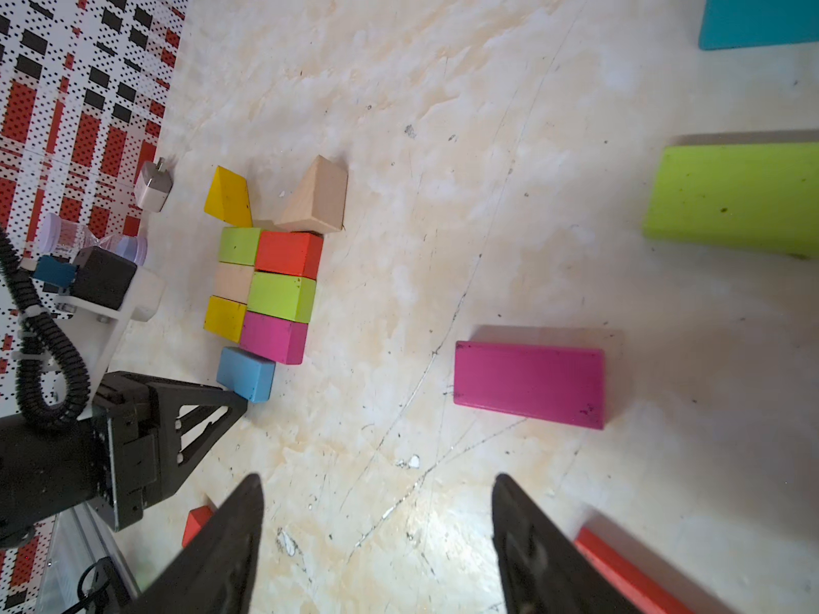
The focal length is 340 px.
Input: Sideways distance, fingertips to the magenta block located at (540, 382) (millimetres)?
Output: right by 69 millimetres
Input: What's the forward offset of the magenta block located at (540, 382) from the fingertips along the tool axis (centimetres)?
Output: 5.1 centimetres
